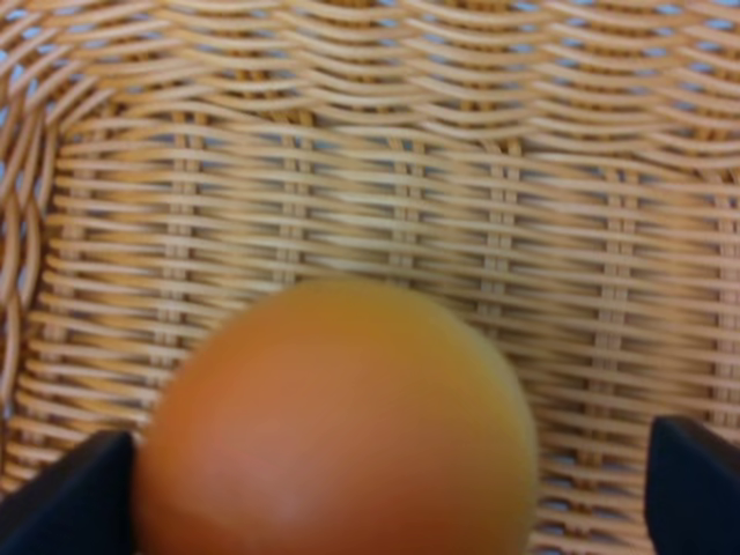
Fingertips: closer than 3 centimeters to the basket at x=463, y=175? True or false?
False
